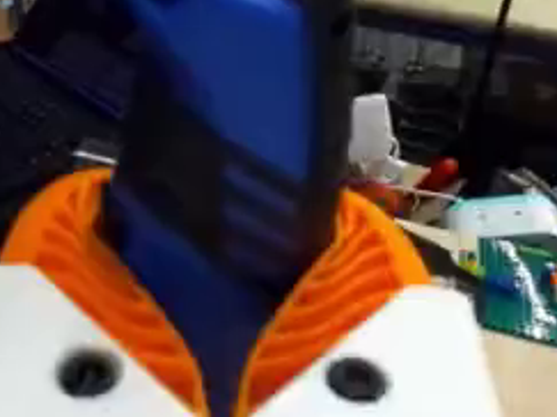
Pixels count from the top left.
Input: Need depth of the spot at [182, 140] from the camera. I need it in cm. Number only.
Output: 16.1
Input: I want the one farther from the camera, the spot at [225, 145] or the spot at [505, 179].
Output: spot at [505, 179]
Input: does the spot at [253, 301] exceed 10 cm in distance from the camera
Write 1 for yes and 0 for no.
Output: 1
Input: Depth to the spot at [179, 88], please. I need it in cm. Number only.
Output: 15.6
